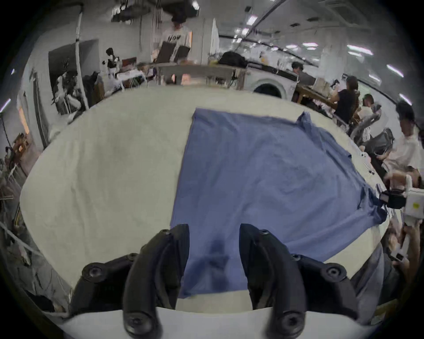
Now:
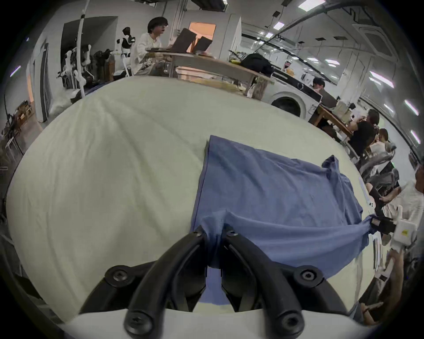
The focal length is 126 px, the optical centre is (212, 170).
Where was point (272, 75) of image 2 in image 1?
[247, 66]
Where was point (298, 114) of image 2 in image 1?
[279, 97]
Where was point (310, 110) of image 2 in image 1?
[290, 90]
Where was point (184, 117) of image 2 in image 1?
[177, 105]
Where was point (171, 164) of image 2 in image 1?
[172, 125]
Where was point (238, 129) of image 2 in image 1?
[218, 106]
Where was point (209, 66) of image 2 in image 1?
[190, 70]
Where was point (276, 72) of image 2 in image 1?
[250, 63]
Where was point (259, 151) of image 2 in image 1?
[234, 114]
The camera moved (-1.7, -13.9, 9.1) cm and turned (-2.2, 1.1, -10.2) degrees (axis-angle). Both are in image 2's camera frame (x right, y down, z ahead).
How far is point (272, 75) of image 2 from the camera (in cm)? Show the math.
Same point in image 1: (247, 66)
Lens distortion: too large to triangulate
Depth by eye: about 80.5 cm
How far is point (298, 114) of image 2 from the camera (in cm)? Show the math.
Same point in image 1: (279, 97)
Lens distortion: too large to triangulate
Depth by eye: about 101.9 cm
